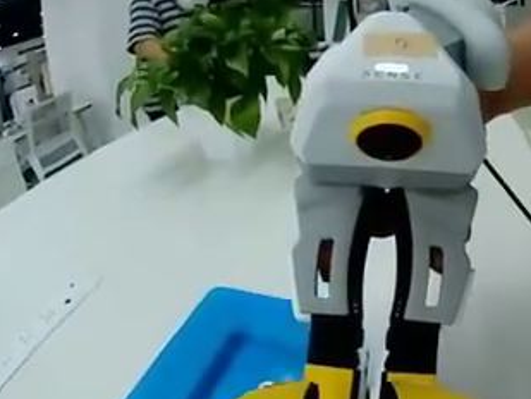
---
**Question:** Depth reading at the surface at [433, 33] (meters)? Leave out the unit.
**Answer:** 0.110

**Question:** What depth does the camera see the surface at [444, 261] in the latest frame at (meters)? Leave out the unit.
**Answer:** 0.138

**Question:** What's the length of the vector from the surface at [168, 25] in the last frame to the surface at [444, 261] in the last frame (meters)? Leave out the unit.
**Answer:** 1.542

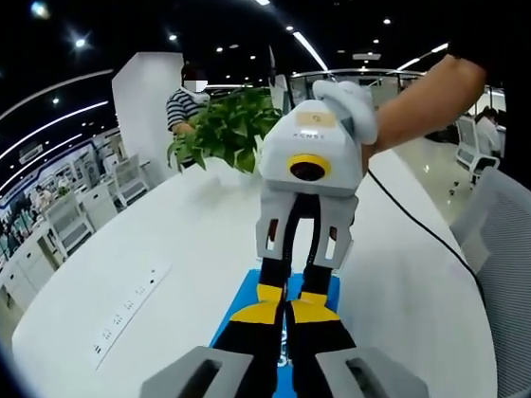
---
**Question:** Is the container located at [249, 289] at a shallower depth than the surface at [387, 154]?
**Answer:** Yes.

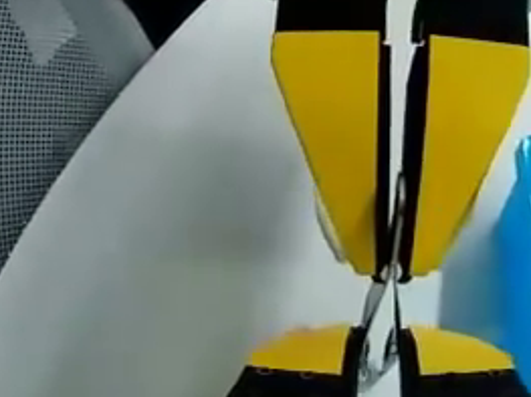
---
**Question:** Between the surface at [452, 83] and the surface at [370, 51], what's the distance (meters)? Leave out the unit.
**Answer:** 0.016

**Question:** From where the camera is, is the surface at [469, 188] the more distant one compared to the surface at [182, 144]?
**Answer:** No.

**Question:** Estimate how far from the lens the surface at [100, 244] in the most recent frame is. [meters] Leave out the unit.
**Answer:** 0.209

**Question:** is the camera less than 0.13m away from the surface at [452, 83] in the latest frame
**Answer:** Yes.

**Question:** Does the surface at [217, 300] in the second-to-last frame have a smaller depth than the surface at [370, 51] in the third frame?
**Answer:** No.

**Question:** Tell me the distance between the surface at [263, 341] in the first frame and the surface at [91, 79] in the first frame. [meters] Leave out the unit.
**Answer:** 3.140

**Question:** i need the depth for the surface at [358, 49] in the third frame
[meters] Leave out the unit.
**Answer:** 0.072

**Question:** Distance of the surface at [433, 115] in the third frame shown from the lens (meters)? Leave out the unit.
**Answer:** 0.071

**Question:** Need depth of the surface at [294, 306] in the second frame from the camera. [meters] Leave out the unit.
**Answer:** 0.097

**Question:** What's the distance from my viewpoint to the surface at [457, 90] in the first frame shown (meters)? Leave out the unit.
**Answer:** 0.097

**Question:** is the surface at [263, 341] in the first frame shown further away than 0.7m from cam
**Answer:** No.

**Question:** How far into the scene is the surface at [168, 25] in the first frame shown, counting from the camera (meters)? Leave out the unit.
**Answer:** 1.381

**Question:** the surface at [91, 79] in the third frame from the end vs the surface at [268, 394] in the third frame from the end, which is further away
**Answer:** surface at [91, 79] in the third frame from the end

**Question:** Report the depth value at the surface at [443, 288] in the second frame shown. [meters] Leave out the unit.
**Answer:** 0.185

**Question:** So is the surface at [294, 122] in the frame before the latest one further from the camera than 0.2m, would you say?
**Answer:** No.

